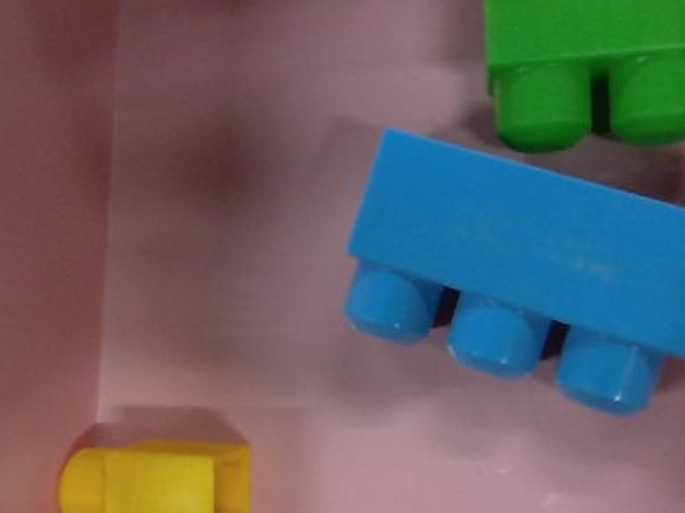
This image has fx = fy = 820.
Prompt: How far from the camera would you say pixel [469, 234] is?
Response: 0.244 metres.

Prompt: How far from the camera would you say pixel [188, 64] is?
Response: 0.300 metres.

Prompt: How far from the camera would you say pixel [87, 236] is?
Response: 0.287 metres.

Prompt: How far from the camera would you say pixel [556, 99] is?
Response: 0.246 metres.

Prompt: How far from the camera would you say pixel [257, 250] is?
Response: 0.290 metres.

